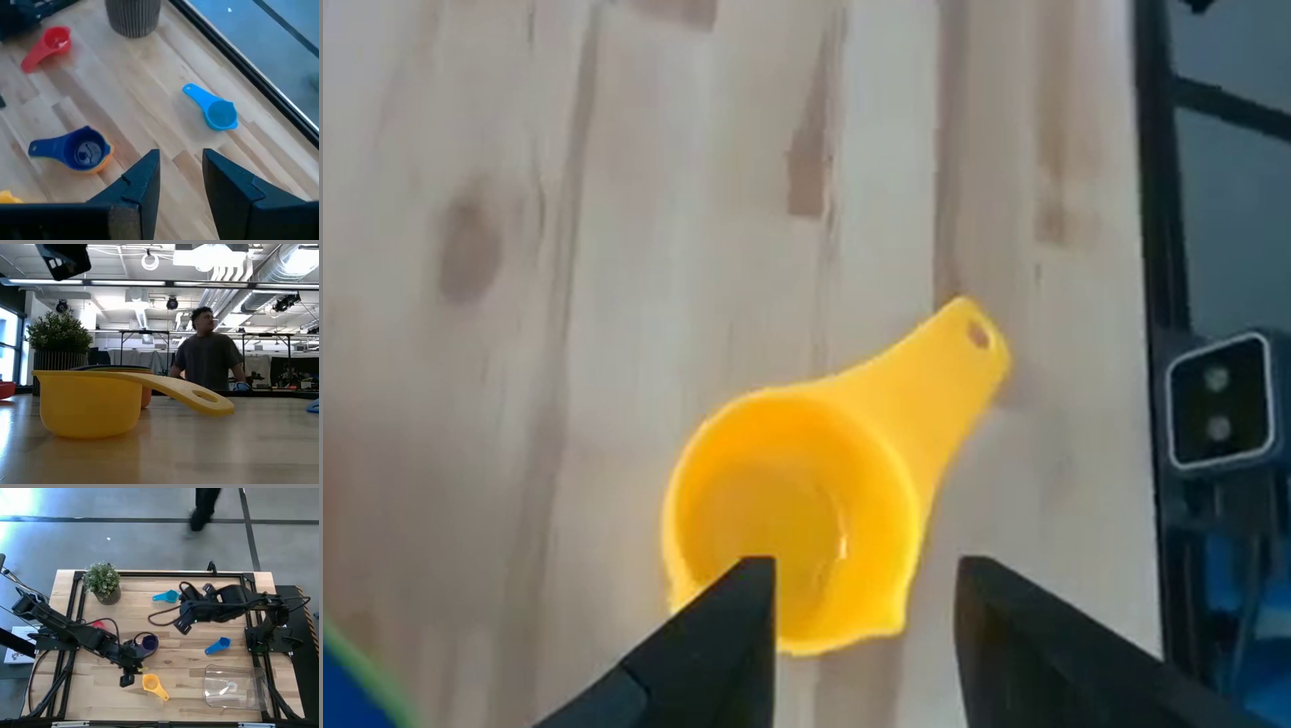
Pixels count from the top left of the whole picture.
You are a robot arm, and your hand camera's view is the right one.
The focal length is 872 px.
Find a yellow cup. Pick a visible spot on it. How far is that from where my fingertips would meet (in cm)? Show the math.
Where the fingertips would meet: pixel (879, 600), depth ≈ 11.0 cm
Yellow cup: pixel (798, 517), depth ≈ 27.1 cm
Ahead = object depth − fingertip depth = 27.1 − 11.0 = 16.1 cm
Right of the fingertips ≈ -1.0 cm
Down from the fingertips ≈ 0.2 cm
Total distance = √(ahead² + right² + down²) = √(16.1² + (-1.0)² + 0.2²) = 16.1 cm
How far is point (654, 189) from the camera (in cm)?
28.9
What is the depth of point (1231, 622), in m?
0.315
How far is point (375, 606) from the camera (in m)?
0.235
